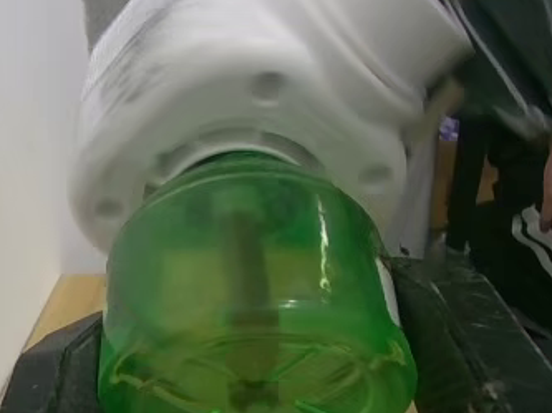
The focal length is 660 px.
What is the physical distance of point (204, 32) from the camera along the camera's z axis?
95 mm

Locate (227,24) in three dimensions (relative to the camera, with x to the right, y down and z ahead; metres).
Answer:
(-0.007, -0.026, 0.095)

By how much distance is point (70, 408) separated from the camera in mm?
71

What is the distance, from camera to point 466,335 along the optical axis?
7.4 centimetres

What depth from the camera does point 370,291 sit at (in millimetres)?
84

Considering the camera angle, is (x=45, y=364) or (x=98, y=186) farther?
(x=98, y=186)

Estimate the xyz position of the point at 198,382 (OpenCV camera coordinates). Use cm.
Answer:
(-1.0, 2.2, 8.1)

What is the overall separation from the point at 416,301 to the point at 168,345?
1.31 inches

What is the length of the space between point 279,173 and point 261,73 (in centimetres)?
1.5

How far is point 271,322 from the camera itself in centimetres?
7.6

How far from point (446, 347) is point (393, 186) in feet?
0.121

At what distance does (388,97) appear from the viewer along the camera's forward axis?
0.101 metres

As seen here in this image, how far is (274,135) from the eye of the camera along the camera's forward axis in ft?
0.324

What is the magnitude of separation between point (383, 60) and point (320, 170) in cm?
1.8

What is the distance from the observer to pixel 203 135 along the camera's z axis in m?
0.097

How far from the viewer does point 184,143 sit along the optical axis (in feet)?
0.322

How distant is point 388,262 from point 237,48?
3.7 centimetres

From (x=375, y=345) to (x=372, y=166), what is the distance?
0.033 m

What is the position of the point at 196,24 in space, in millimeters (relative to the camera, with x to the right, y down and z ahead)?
(-12, -26, 96)
